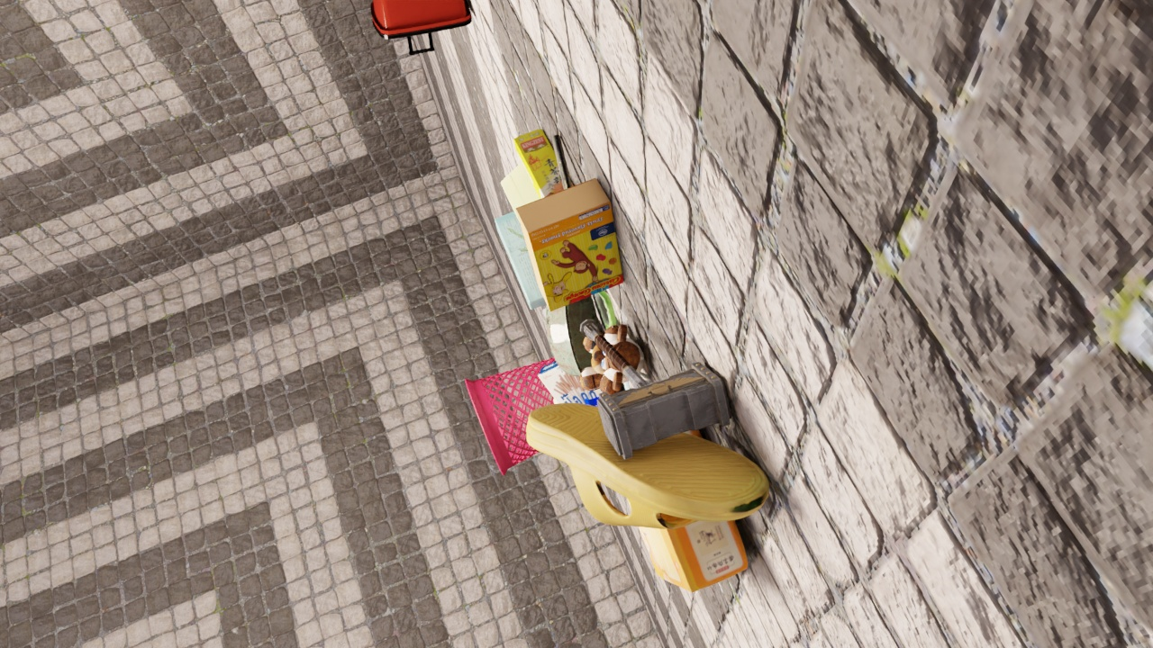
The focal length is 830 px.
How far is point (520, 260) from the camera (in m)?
1.441
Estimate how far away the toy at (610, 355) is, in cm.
98.1
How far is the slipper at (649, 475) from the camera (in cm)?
72.4
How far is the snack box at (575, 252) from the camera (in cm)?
87.8
